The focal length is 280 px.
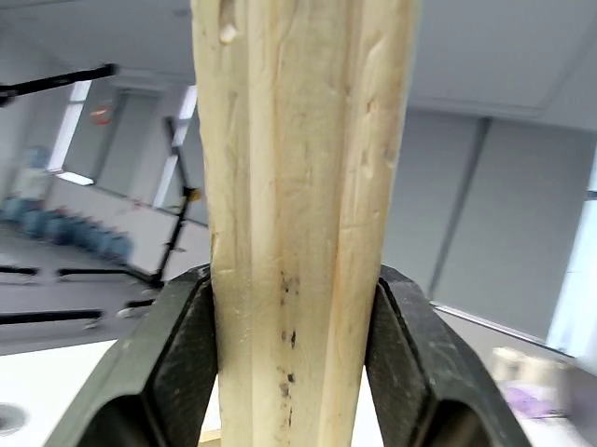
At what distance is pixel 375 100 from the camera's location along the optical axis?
0.197 feet

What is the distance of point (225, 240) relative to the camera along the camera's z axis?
69 mm

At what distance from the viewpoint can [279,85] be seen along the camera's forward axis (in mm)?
60

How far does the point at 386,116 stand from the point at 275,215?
3.2 cm

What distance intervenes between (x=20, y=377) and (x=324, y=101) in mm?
531

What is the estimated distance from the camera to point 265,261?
0.225 ft

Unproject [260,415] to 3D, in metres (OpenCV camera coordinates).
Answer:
(-0.011, 0.050, 0.082)

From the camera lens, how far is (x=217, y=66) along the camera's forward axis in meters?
0.06

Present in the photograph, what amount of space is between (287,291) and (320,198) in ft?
0.08

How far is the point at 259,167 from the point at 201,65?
0.03 meters

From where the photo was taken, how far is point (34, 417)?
32.0cm

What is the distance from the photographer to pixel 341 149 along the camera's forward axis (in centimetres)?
6.2

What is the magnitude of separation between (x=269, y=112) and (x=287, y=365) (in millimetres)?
63

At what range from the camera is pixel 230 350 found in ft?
0.25

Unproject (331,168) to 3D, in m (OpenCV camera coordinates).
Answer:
(0.007, -0.017, 0.063)

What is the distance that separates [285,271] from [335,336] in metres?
0.02

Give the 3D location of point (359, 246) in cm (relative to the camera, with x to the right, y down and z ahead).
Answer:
(1.4, 0.0, 6.7)

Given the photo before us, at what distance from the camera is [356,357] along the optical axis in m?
0.08
